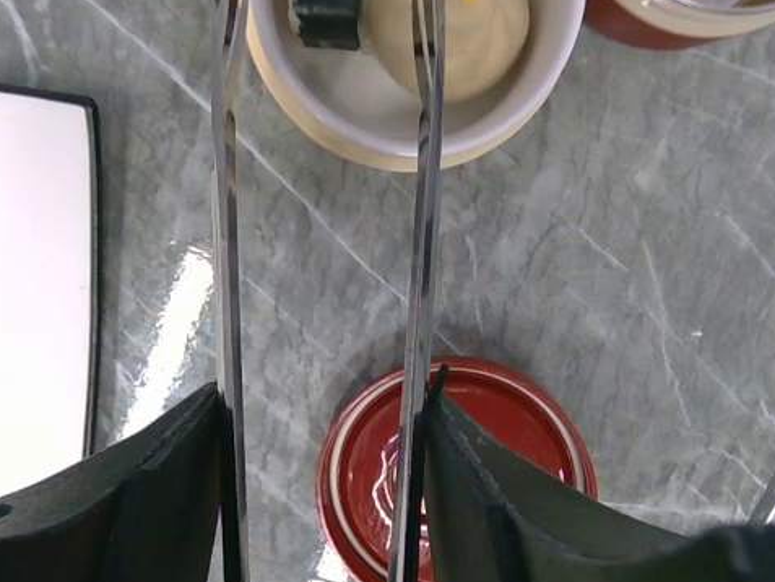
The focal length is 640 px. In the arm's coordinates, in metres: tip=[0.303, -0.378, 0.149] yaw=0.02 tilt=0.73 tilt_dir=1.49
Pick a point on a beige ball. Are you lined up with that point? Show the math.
Beige ball: at (488, 4)
Going straight down, the gripper lands at: (314, 316)
Error right in the image ≈ 0.058 m
Error up in the image ≈ 0.115 m
Image right, in the arm's axes = (cos(yaw), sin(yaw)) = (cos(0.02), sin(0.02)) = (1.000, 0.020)
Image up, in the arm's axes = (-sin(yaw), cos(yaw)) = (-0.020, 1.000)
Move = error right × image right + error up × image up = 0.058 × (1.000, 0.020) + 0.115 × (-0.020, 1.000) = (0.056, 0.116) m
Target = tip + move = (0.303, -0.378) + (0.056, 0.116) = (0.359, -0.262) m
Distance to move = √(0.056² + 0.116²) = 0.129 m
Lined up (within 0.02 m)? 0.129 ≥ 0.02, so no
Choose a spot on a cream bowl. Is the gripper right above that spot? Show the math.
Cream bowl: at (337, 93)
Going straight down, the gripper lands at: (314, 316)
Error right in the image ≈ 0.009 m
Error up in the image ≈ 0.089 m
Image right, in the arm's axes = (cos(yaw), sin(yaw)) = (cos(0.02), sin(0.02)) = (1.000, 0.020)
Image up, in the arm's axes = (-sin(yaw), cos(yaw)) = (-0.020, 1.000)
Move = error right × image right + error up × image up = 0.009 × (1.000, 0.020) + 0.089 × (-0.020, 1.000) = (0.007, 0.089) m
Target = tip + move = (0.303, -0.378) + (0.007, 0.089) = (0.310, -0.289) m
Distance to move = √(0.007² + 0.089²) = 0.089 m
Lined up (within 0.02 m)? 0.089 ≥ 0.02, so no
